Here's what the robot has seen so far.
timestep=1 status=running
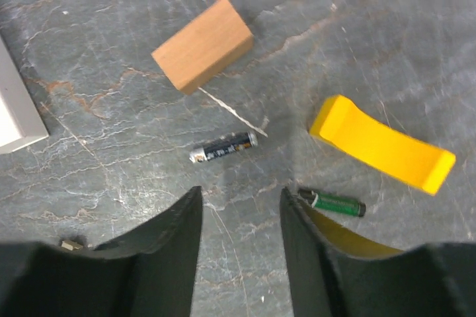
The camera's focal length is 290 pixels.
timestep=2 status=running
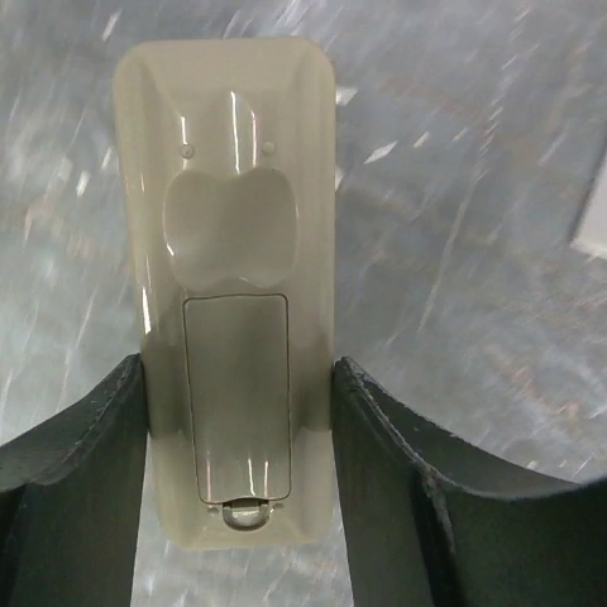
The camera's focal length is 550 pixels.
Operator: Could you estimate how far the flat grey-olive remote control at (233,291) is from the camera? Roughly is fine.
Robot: About 13 centimeters.
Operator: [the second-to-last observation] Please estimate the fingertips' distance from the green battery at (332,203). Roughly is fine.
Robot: About 6 centimeters.
